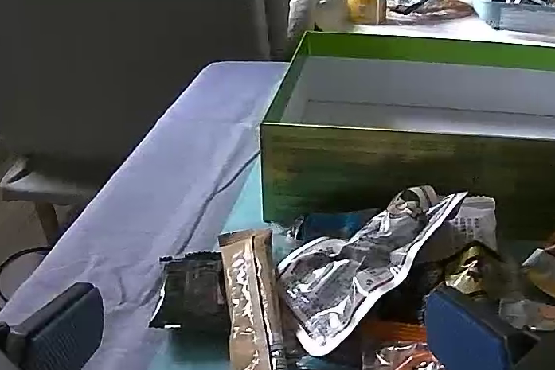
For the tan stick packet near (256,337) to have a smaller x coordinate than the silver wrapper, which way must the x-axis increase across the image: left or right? right
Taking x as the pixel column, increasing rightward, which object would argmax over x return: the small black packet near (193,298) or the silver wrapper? the silver wrapper
